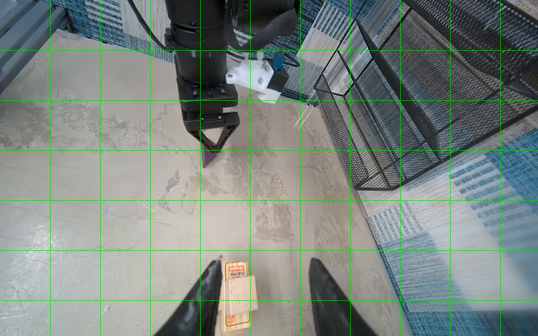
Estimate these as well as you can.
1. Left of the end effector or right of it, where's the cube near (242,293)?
left
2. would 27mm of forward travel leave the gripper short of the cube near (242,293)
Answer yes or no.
yes
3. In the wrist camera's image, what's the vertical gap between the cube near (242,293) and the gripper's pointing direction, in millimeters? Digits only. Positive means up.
-119
